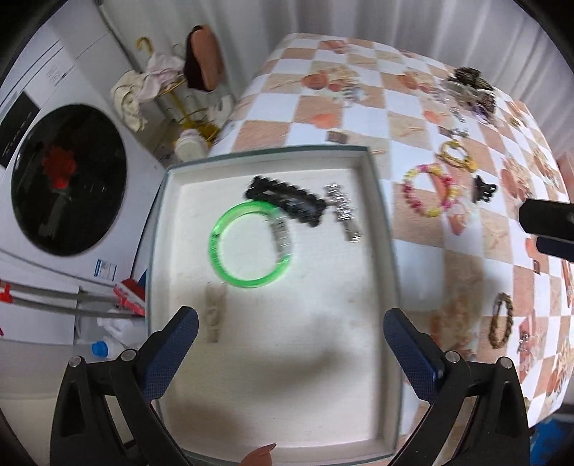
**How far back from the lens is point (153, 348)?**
approx. 6.7 centimeters

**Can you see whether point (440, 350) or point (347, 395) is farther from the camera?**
point (347, 395)

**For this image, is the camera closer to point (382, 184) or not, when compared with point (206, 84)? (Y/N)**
Y

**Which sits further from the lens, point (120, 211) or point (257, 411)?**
point (120, 211)

